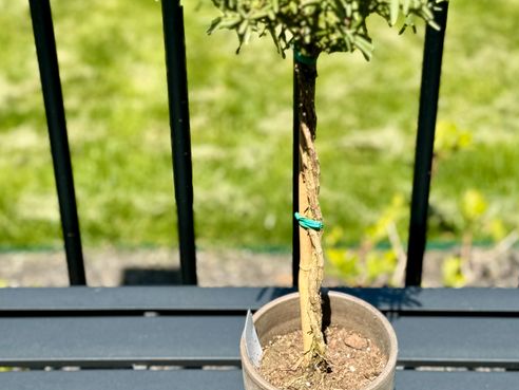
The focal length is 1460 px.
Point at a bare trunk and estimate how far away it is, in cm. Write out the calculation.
Location: (309, 214)
Edges: (303, 61), (313, 368)
Size in the image = √((313 - 303)² + (368 - 61)²) = 307 px
Actual size ≈ 25.0 cm
Distance = focal length × actual size / size in the image = 1460 × 25.0 / 307 = 118.9 cm
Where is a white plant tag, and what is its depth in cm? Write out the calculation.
Location: (252, 340)
Edges: (247, 311), (256, 366)
Size in the image = √((256 - 247)² + (366 - 311)²) = 56 px
Actual size ≈ 4.7 cm
Distance = focal length × actual size / size in the image = 1460 × 4.7 / 56 = 122.5 cm
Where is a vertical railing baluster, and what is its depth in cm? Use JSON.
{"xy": [430, 72], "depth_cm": 136.7}
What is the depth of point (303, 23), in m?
1.065
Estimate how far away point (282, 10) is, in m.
1.049
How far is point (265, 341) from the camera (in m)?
1.250
